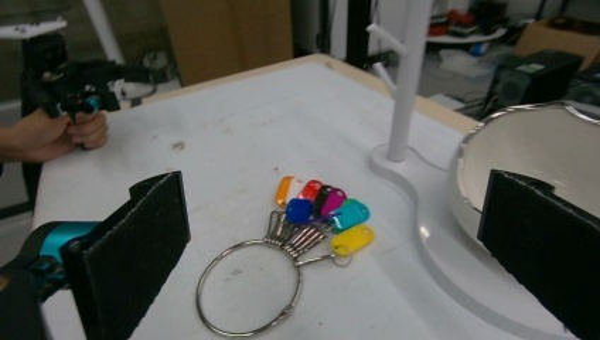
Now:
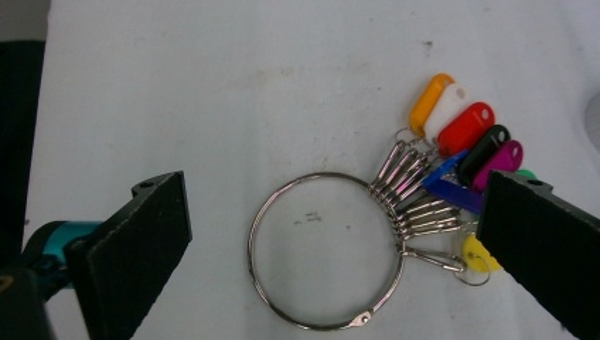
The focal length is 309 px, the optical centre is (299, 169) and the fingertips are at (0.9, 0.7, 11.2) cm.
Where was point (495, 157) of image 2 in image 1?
[328, 199]
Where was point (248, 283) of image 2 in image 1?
[203, 328]
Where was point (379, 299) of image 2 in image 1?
[295, 298]
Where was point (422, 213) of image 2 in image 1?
[300, 239]
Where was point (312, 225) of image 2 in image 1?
[237, 277]
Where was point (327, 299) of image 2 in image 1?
[260, 314]
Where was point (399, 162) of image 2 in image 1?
[279, 221]
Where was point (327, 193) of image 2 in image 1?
[242, 256]
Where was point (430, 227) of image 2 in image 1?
[307, 243]
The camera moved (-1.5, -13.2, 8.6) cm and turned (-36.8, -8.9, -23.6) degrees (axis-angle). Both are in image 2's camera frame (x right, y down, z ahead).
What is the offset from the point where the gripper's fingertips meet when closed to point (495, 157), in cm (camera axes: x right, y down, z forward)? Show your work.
In image 1: (328, 199)
Lens distortion: small
With the camera's turn undone = (328, 199) rotated by (36.8, 8.9, 23.6) degrees = (415, 9)
Parallax in y = 9 - 157 = -148 px
Pixels from centre = 9 - 169 = -160 px
Depth = (focal length · move down - pixels from centre · move ahead) / parallax = (309 · (-13.2) - (-160) · 8.6) / (-148) = (-4078.8 - (-1376)) / (-148) = -2702.8 / (-148) = 18.3 cm
Right of the camera ≈ 11.8 cm
Down from the camera ≈ -0.7 cm
Offset = (right, down, depth) - fingertips = (11.8, -0.7, 18.3) - (0.9, 0.7, 11.2) = (10.9, -1.4, 7.1) cm
Would the fingertips close on that exact spot? no
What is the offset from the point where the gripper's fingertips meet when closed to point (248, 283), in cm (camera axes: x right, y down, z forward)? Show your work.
In image 1: (203, 328)
Lens distortion: small
With the camera's turn undone = (203, 328) rotated by (36.8, 8.9, 23.6) degrees = (248, 84)
Parallax in y = 84 - 283 = -199 px
Pixels from centre = 84 - 169 = -85 px
Depth = (focal length · move down - pixels from centre · move ahead) / parallax = (309 · (-13.2) - (-85) · 8.6) / (-199) = (-4078.8 - (-731)) / (-199) = -3347.8 / (-199) = 16.8 cm
Right of the camera = (x - centre x) · depth / focal length = (248 - 299) · 16.8 / 309 = -2.8 cm
Down from the camera = (y - centre y) · depth / focal length = (283 - 169) · 16.8 / 309 = 6.2 cm
Offset = (right, down, depth) - fingertips = (-2.8, 6.2, 16.8) - (0.9, 0.7, 11.2) = (-3.7, 5.5, 5.6) cm
Would the fingertips close on that exact spot? no
